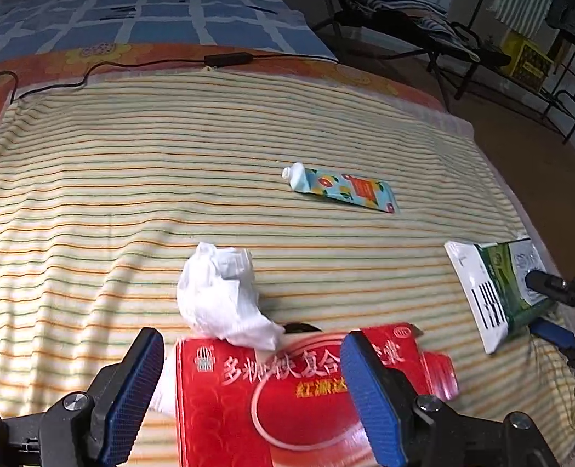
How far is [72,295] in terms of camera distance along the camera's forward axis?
0.169m

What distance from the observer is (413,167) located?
1.143 feet

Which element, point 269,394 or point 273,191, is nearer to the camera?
point 269,394

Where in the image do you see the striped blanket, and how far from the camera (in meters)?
[117, 210], 0.215 meters

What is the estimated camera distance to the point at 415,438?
67mm

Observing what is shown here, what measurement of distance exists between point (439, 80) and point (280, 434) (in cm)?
152.9

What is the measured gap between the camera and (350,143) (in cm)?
33.9

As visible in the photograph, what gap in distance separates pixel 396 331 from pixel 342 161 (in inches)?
7.00

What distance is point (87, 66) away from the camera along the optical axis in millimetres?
351

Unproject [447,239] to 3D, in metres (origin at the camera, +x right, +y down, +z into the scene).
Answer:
(0.151, 0.004, 0.294)

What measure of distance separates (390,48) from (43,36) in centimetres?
182.8

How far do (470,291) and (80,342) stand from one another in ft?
0.923

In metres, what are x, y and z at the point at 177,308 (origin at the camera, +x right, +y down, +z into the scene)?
(-0.063, 0.044, 0.186)

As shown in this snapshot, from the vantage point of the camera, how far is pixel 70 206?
0.673 feet

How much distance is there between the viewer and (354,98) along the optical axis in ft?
1.313

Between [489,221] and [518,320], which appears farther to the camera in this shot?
[489,221]

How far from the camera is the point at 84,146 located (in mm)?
242

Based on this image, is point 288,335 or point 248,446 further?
point 288,335
